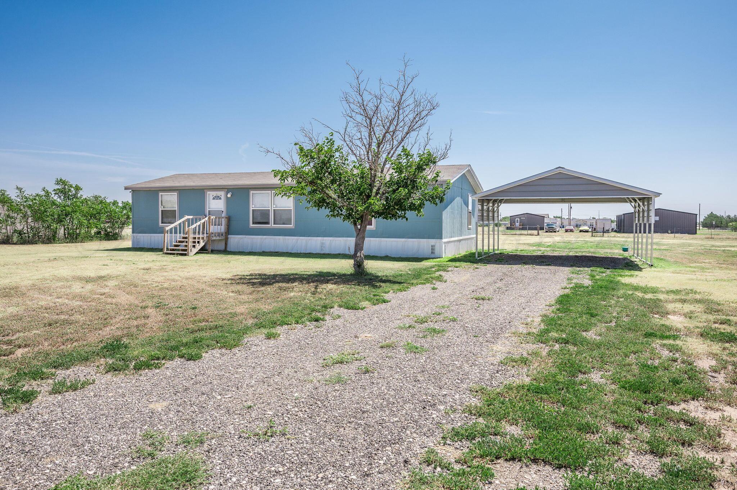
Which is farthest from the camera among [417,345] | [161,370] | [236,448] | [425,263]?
[425,263]

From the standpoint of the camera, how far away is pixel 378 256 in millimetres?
16953

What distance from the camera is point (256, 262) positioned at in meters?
14.6

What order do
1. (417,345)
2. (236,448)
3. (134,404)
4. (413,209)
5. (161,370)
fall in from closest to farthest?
(236,448) → (134,404) → (161,370) → (417,345) → (413,209)

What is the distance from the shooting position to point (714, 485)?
2.46m

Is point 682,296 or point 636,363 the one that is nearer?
point 636,363

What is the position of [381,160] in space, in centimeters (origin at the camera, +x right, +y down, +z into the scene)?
(35, -222, 1130)

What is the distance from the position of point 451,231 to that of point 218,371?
563 inches

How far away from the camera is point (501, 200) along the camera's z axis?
1698cm

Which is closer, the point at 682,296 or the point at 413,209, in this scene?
the point at 682,296

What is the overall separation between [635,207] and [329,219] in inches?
470

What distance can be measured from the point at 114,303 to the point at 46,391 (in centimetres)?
400

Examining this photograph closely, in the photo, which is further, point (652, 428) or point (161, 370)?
point (161, 370)

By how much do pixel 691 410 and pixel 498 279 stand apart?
24.7 ft

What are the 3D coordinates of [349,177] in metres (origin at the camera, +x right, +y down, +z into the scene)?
(-0.47, -1.69, 10.73)

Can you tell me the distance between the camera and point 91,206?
2500 cm

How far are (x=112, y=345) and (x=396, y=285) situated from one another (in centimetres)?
607

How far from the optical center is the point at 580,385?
389 cm

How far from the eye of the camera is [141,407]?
3414 millimetres

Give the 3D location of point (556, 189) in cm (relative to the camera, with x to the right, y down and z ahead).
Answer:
(665, -198, 1519)

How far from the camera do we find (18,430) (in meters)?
3.04

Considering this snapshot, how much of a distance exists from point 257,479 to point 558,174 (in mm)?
14926

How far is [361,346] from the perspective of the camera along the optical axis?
5117 mm
